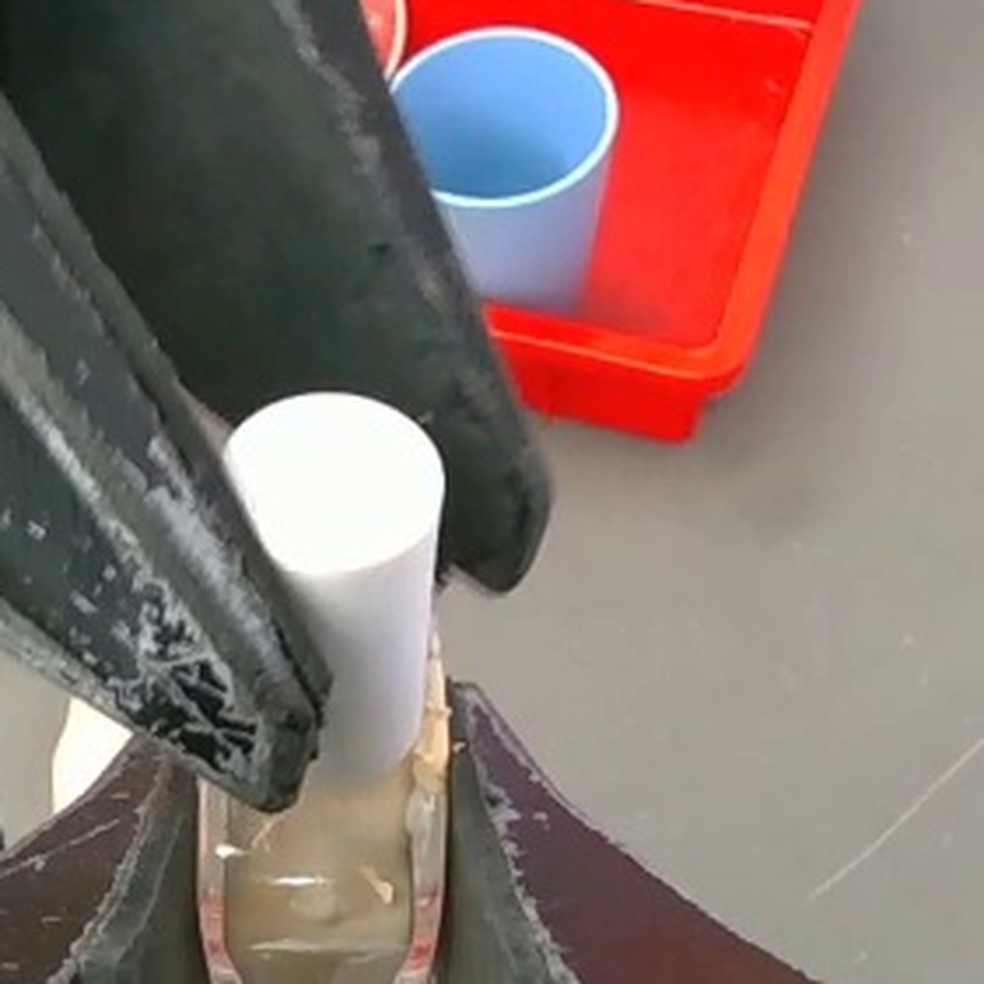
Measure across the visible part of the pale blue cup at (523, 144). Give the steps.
Real size ~ 10.9 cm
Edge pixels: (481, 32), (581, 294)
Apparent size = sqrt((581 - 481)**2 + (294 - 32)**2) = 280 px
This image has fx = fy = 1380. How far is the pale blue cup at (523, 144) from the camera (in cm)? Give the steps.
Distance from the camera = focal length * real size / apparent size = 1380 * 10.9 / 280 = 53.7 cm
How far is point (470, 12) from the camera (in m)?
0.717
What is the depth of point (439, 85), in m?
0.529
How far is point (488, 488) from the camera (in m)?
0.107
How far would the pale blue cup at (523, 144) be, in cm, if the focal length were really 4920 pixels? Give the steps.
Distance from the camera = focal length * real size / apparent size = 4920 * 10.9 / 280 = 191.5 cm
